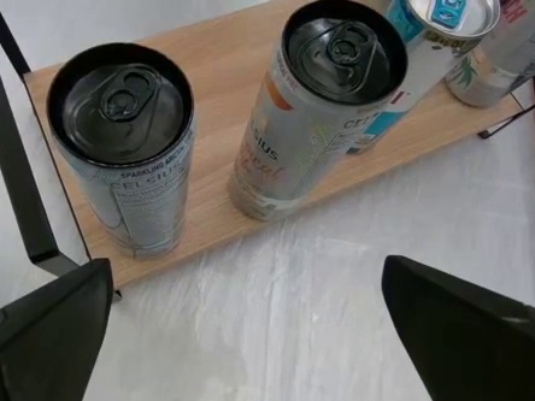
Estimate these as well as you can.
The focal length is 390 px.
the black can at [122, 143] along-axis offset from the jaw tips ... 47 millimeters
planar fingertip move to the black can at [122, 143] ... 43 millimeters to the left; 31 millimeters up
